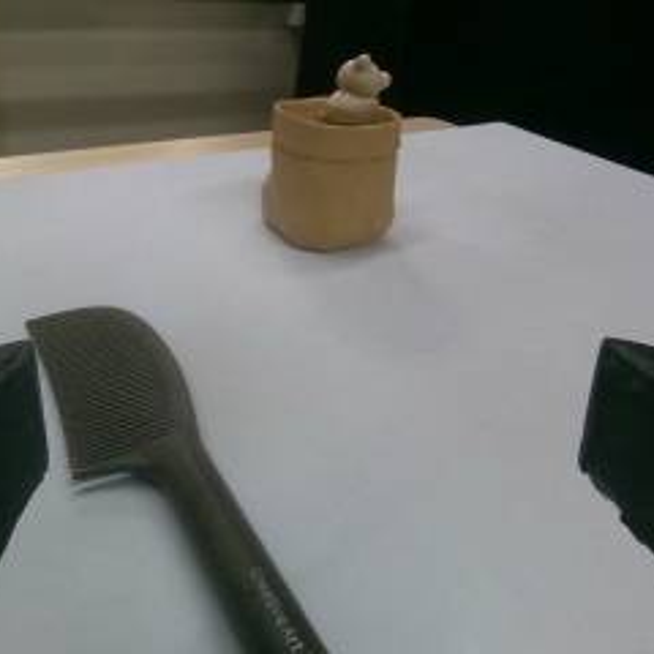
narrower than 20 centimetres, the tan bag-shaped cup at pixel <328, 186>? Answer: yes
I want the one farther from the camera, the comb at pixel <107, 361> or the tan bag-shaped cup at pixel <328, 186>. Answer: the tan bag-shaped cup
